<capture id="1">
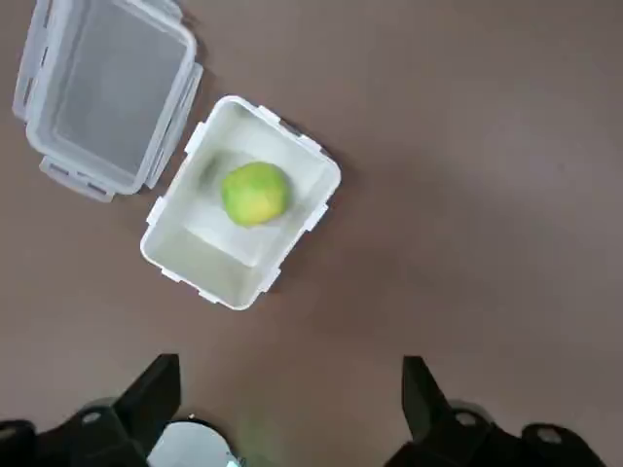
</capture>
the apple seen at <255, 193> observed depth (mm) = 452
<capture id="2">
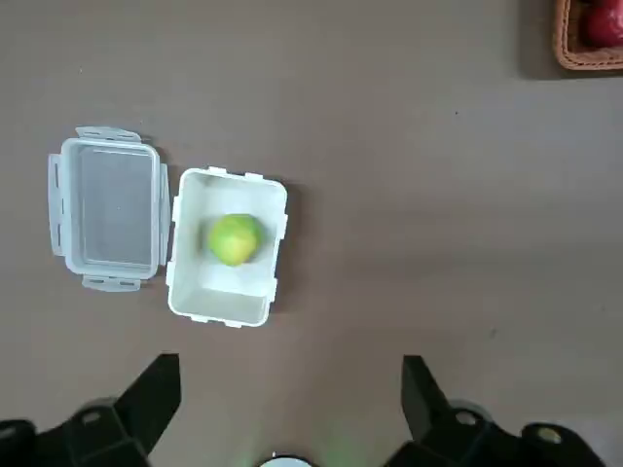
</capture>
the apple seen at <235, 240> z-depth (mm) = 577
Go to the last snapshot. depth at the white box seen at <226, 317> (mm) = 570
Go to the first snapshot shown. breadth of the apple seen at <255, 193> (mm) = 84
